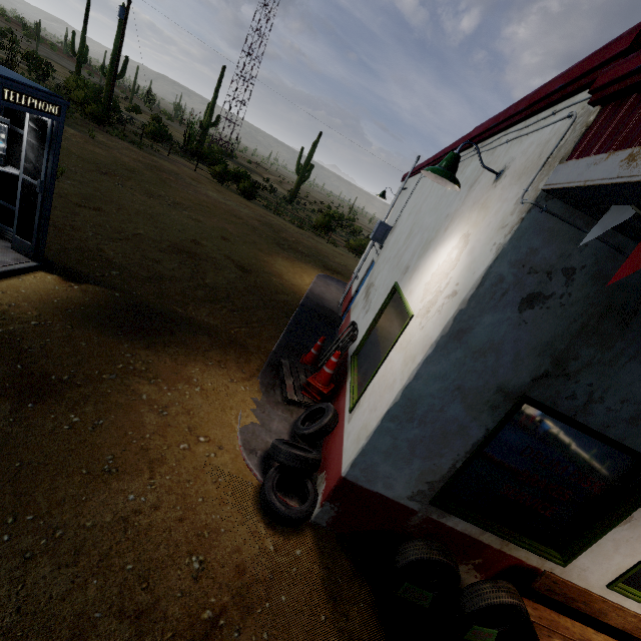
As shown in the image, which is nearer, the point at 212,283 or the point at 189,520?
the point at 189,520

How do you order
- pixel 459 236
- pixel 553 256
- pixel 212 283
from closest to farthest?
pixel 553 256 < pixel 459 236 < pixel 212 283

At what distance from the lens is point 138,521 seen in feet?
9.62

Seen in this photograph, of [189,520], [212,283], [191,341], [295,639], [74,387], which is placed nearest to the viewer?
[295,639]

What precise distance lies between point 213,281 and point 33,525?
252 inches

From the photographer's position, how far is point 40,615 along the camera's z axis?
2197mm

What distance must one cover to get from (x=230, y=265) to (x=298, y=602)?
341 inches

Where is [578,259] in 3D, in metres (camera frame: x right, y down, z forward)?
(2.03, -0.48, 2.52)

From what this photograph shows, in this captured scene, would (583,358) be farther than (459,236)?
No

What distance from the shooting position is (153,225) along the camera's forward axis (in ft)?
33.0

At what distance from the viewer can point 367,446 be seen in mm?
3342

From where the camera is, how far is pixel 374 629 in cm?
315

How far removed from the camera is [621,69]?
6.49 feet

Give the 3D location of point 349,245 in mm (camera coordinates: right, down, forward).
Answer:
(2495, -6522, 28016)

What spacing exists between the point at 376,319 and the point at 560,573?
388 centimetres

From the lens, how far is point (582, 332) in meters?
2.71

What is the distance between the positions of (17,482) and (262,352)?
4101mm

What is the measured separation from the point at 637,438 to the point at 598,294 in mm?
1531

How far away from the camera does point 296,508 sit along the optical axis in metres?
3.60

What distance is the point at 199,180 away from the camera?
23.3m

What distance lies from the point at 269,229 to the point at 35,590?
17.3 m

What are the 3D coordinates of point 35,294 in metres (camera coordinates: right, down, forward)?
(-4.38, -0.39, 4.93)

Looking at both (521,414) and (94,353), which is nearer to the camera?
(521,414)
